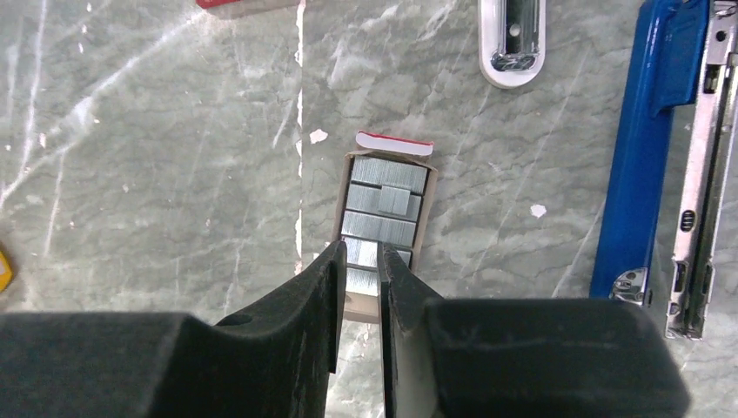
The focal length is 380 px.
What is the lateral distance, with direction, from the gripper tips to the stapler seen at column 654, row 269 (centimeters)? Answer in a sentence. Centering the tool tip on the stapler seen at column 654, row 269 calls for a sideways translation of 12.4 centimeters to the right.
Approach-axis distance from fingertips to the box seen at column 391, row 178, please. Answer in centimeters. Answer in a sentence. The approach-axis offset between the TCP and the box seen at column 391, row 178 is 4.3 centimeters.
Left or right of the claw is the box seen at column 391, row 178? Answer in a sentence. Relative to the gripper, the box seen at column 391, row 178 is on the right.
